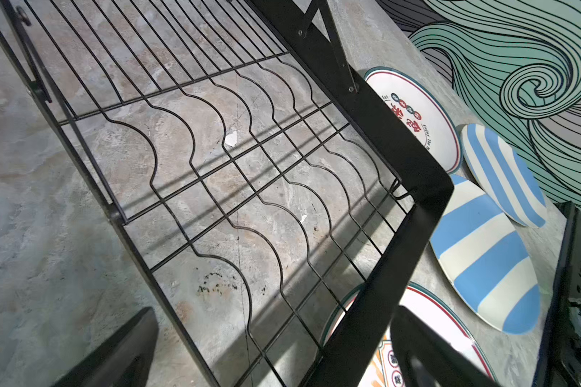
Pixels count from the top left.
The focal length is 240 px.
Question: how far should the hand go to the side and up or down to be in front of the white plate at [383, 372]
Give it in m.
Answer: Right by 0.096 m, then down by 0.152 m

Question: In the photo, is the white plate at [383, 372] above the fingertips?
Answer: No

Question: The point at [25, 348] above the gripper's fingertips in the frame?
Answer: No

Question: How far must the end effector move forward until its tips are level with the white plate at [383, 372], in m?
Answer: 0.054 m

